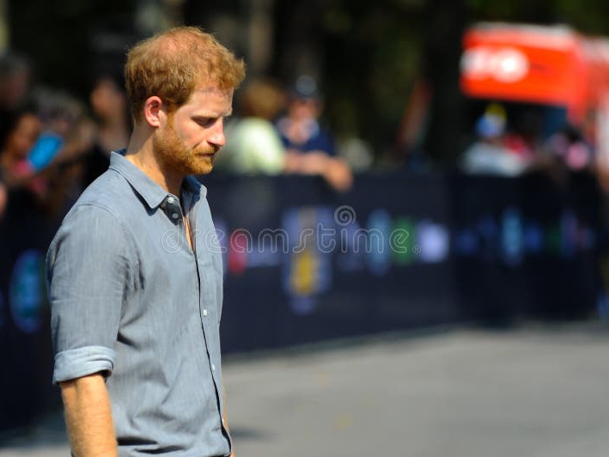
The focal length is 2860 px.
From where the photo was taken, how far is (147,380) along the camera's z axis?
21.9 feet

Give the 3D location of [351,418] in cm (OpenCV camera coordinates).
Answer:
(30, 122, 1830)

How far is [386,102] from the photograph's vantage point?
7226cm

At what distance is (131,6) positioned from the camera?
163ft

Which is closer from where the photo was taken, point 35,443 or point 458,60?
point 35,443

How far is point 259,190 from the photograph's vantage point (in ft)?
75.1

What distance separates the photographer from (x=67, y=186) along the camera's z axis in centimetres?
1779

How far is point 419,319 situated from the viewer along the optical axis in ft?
88.5

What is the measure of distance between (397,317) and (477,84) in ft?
59.6

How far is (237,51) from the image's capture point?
37559 mm

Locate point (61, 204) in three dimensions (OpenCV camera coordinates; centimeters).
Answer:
(-153, -15, 1801)

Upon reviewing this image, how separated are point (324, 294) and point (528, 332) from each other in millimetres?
4793

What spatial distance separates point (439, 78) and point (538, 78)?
922 cm

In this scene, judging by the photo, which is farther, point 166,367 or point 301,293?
point 301,293

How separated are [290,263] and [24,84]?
614 cm

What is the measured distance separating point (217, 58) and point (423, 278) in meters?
20.0

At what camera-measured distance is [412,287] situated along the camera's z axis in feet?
87.0

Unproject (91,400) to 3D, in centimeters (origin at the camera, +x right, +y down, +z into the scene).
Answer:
(-48, 39, 643)

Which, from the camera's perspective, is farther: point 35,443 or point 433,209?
point 433,209

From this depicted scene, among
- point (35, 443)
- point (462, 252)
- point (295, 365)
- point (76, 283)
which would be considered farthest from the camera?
point (462, 252)

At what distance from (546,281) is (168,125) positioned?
80.0 ft

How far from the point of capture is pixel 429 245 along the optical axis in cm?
2719

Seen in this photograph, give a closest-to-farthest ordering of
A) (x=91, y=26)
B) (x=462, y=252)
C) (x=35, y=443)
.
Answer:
(x=35, y=443) → (x=462, y=252) → (x=91, y=26)
